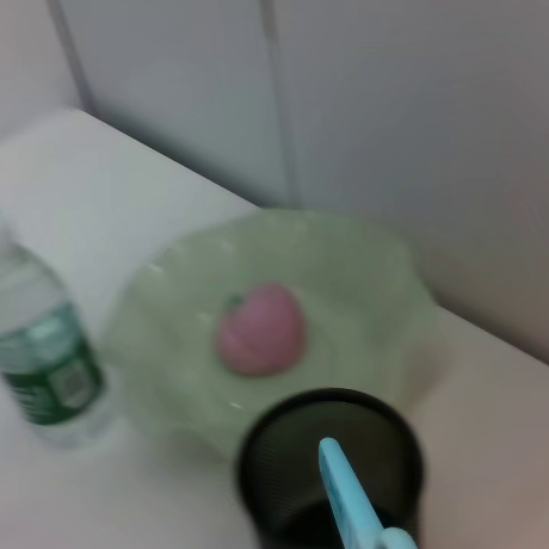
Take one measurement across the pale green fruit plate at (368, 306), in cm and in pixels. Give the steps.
Physical span ≈ 20.7 cm
Opposite edges: (122, 374), (418, 275)
Span in pixels = √((418 − 122)² + (374 − 275)²) = 312 px
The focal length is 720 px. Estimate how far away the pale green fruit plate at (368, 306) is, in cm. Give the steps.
Distance from the camera = focal length × physical span ÷ span in pixels = 720 × 20.7 ÷ 312 = 47.8 cm
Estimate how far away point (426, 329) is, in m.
0.456
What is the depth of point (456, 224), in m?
0.479
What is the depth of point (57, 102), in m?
0.884
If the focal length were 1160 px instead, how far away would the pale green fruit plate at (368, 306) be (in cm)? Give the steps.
Distance from the camera = focal length × physical span ÷ span in pixels = 1160 × 20.7 ÷ 312 = 77.0 cm
